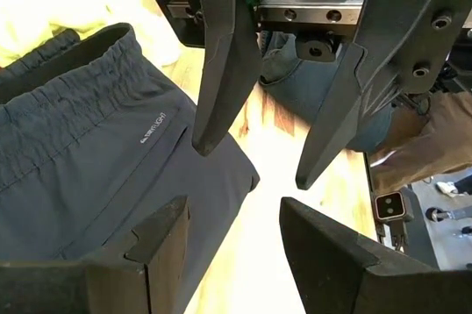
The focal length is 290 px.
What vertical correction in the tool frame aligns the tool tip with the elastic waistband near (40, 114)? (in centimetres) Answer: 1.9 cm up
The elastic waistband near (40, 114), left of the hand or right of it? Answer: left
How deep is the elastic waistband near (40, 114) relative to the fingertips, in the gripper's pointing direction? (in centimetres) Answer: 10.0 cm
